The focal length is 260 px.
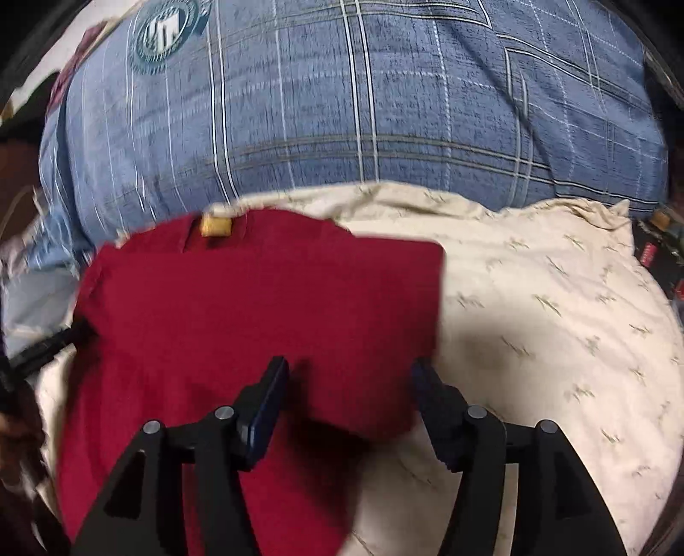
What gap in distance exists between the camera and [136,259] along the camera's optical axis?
21.7cm

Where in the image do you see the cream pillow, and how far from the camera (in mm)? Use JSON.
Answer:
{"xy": [534, 320], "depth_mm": 149}

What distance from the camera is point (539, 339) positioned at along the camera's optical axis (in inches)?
5.49

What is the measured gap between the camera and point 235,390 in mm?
134

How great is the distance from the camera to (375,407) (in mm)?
120

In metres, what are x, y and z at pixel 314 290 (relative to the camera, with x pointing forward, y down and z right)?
(0.164, -0.001, -0.020)

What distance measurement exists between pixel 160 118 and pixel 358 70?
0.811 feet

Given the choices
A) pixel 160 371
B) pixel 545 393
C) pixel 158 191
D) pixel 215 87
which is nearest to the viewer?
pixel 545 393

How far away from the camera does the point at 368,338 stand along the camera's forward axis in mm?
141

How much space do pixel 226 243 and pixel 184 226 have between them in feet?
0.27

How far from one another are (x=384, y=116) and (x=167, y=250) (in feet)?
0.90

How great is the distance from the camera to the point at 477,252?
0.19 metres

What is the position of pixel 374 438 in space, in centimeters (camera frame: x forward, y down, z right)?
(11.6, 7.4, 1.4)

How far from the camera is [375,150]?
21.8cm

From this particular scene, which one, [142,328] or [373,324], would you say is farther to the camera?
[142,328]

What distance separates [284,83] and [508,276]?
266mm

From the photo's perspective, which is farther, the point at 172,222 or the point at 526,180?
the point at 172,222

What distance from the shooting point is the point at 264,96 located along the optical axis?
20.1cm
